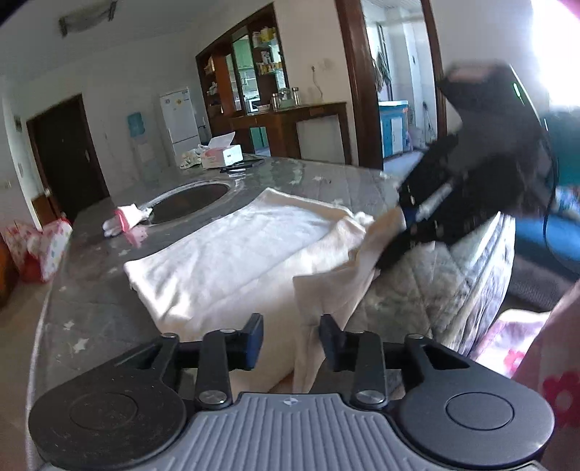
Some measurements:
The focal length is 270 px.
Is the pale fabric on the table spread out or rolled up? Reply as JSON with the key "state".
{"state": "spread out"}

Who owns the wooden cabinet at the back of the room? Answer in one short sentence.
The photo can't tell us who owns the cabinet.

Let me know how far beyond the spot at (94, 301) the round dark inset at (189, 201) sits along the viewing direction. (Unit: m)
Approx. 0.27 meters.

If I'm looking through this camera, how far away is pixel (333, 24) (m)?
Approx. 1.64 meters.

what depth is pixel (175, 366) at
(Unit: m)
Approx. 0.08 meters.

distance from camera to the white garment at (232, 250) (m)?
Approx. 0.33 meters.

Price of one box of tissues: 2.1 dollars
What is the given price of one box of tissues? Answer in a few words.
2.1 dollars

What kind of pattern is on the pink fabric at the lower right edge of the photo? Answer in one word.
Floral

